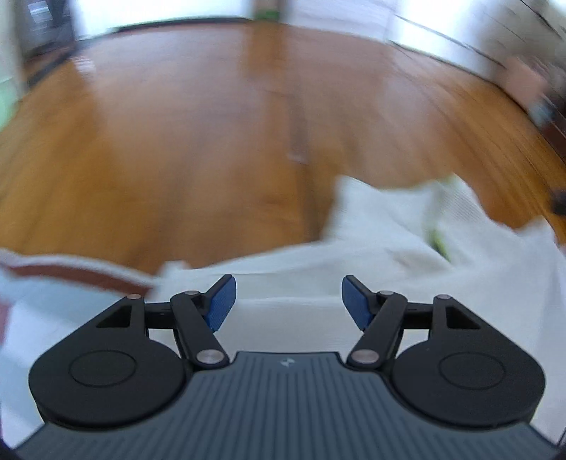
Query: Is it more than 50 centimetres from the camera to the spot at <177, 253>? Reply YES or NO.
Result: NO
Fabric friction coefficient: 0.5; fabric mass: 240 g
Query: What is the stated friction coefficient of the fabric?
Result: The coefficient is 0.5.
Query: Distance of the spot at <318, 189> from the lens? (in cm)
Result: 29.4 centimetres
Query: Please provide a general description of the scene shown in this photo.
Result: A crumpled white cloth lies on a glossy brown wooden surface, with a strip of reddish edging visible to the left. Two black gripper fingers extend into the view from the bottom of the image. The picture is somewhat blurred, and light reflects off the wooden surface.
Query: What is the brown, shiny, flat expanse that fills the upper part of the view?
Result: It is a polished wooden surface.
